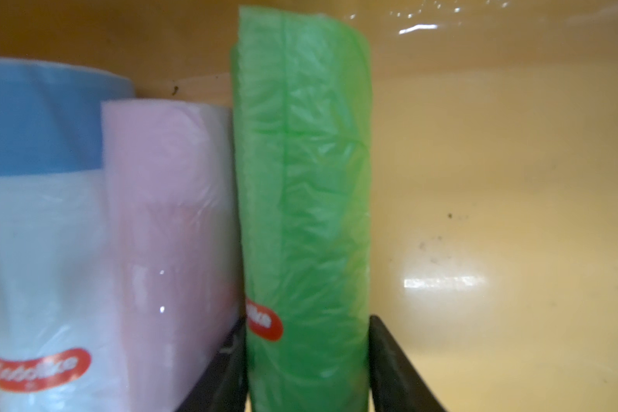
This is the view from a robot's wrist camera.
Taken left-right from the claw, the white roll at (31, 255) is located 7.8 centimeters to the left.
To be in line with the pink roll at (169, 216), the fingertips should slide 4.0 centimeters to the left.
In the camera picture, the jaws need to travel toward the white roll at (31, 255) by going up.
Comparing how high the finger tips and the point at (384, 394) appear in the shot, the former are higher.
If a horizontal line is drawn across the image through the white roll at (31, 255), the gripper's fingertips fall below it.
